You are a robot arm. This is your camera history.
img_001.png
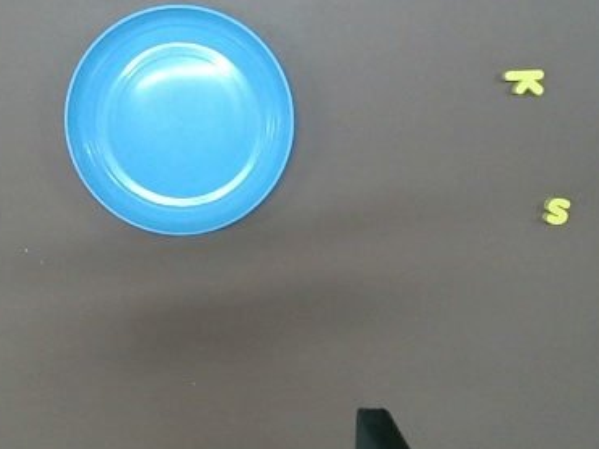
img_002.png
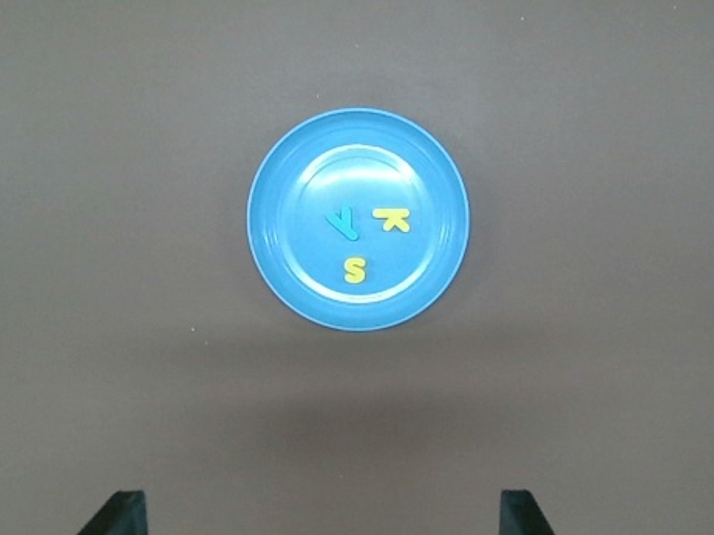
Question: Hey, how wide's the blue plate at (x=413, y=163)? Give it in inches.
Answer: 7.8

